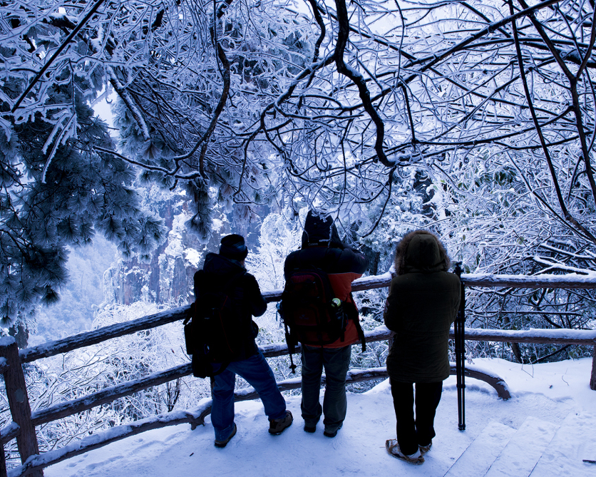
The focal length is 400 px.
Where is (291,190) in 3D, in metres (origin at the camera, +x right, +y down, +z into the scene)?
(-0.05, -0.31, 2.55)

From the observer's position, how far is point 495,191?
564cm

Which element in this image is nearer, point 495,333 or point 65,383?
point 495,333

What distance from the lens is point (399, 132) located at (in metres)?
2.55

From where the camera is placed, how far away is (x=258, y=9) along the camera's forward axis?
7.04ft

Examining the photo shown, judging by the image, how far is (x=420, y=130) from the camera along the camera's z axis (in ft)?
8.85

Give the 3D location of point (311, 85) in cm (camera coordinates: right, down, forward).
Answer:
(9, -99, 252)

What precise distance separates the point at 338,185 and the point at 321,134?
0.40 metres

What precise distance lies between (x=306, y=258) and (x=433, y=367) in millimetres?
1037

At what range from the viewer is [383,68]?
2.36m

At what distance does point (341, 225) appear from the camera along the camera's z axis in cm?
255

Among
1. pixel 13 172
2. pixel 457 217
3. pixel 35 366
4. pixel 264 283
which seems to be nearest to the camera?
pixel 13 172

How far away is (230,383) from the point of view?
2847 millimetres

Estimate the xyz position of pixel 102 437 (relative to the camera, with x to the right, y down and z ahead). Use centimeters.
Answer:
(-143, 144, 289)

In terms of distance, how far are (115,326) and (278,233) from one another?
9161mm

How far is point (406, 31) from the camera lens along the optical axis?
7.77 ft

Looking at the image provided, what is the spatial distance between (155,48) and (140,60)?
0.61 feet

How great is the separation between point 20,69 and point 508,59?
2762mm

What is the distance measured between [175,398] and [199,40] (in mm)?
9136

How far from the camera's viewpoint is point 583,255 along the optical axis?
5.10 m

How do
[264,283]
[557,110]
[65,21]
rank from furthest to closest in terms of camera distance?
[264,283] > [557,110] > [65,21]

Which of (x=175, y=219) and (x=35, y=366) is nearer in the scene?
(x=35, y=366)

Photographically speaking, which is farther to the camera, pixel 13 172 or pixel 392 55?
pixel 13 172
